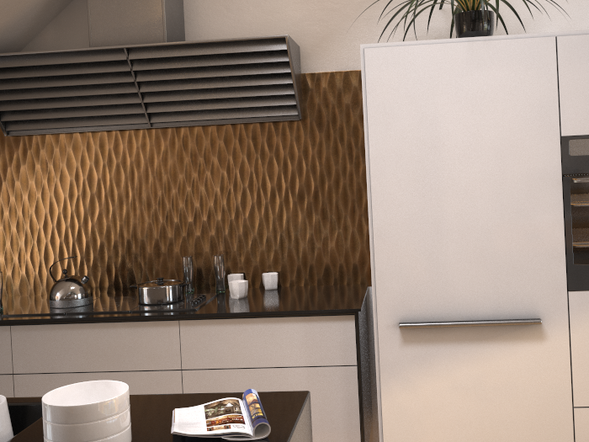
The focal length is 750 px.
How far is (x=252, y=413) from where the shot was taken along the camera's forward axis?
71.8 inches

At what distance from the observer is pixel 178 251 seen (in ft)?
12.7

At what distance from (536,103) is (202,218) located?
5.90 feet

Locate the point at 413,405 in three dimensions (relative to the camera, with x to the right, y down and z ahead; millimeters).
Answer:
(470, 724, 2963)

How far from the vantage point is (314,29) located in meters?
3.68

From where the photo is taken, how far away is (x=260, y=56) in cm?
345

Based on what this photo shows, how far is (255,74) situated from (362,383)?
1.60m

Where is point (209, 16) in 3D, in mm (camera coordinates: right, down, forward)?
(-428, -1036, 3752)

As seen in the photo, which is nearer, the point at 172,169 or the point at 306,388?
the point at 306,388

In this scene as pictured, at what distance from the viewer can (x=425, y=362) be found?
2.94 m

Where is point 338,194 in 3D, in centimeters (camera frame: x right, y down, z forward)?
(22, -13, 373)

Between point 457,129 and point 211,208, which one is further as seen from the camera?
point 211,208

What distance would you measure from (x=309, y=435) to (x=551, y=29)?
2422mm

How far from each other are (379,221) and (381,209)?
0.15 feet

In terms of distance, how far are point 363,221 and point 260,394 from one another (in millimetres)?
1752

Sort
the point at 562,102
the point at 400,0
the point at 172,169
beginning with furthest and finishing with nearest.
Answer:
the point at 172,169 > the point at 400,0 > the point at 562,102

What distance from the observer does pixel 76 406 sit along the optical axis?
5.26ft

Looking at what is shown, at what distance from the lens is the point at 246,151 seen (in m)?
3.78

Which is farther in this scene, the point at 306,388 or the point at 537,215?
the point at 306,388

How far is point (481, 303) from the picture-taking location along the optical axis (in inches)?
114

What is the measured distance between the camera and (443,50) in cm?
283

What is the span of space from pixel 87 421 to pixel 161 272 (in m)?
2.31

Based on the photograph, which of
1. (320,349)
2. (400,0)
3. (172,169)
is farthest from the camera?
(172,169)
